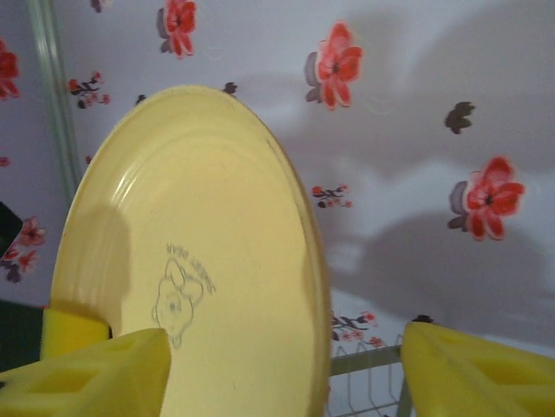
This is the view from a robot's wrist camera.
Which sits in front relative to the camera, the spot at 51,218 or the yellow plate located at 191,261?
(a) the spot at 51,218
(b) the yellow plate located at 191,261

(b) the yellow plate located at 191,261

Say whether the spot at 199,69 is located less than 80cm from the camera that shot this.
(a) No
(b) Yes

(b) Yes

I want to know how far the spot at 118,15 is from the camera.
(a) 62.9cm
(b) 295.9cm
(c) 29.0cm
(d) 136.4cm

(a) 62.9cm

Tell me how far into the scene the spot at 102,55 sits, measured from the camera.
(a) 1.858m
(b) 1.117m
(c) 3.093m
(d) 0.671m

(d) 0.671m

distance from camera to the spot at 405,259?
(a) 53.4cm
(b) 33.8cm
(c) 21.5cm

(a) 53.4cm

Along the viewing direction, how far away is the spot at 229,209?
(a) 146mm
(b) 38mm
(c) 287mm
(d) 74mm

(a) 146mm

